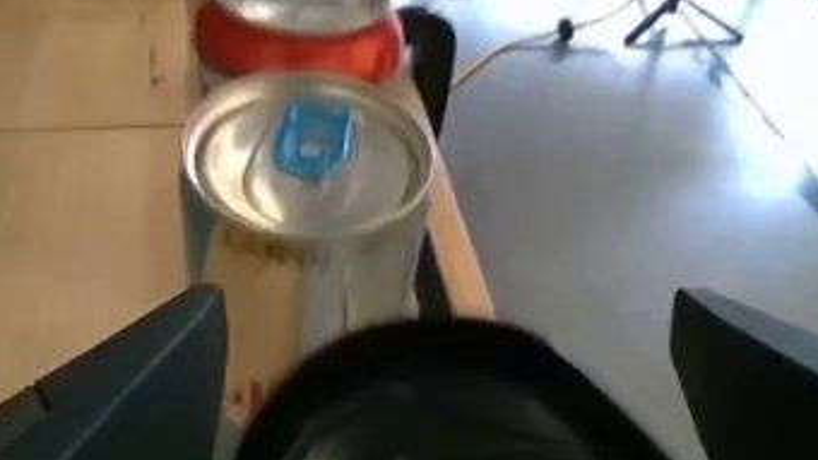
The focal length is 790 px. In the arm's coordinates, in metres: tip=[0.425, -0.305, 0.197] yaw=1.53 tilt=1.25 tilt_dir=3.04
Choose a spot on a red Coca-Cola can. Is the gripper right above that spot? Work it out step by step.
Red Coca-Cola can: pixel (297, 15)
Spot straight below the gripper: (473, 323)
Offset right in the picture ≈ -0.036 m
Offset up in the picture ≈ 0.135 m
Picture right, in the arm's axes = (cos(yaw), sin(yaw)) = (cos(1.53), sin(1.53)) = (0.041, 0.999)
Picture up, in the arm's axes = (-sin(yaw), cos(yaw)) = (-0.999, 0.041)
Move = offset right * picture right + offset up * picture up = -0.036 * (0.041, 0.999) + 0.135 * (-0.999, 0.041) = (-0.136, -0.030) m
Goal = tip + move = (0.425, -0.305) + (-0.136, -0.030) = (0.289, -0.335) m
Length of the move = sqrt((-0.136)^2 + (-0.030)^2) = 0.139 m
Lined up (within 0.02 m)? 0.139 >= 0.02, so no
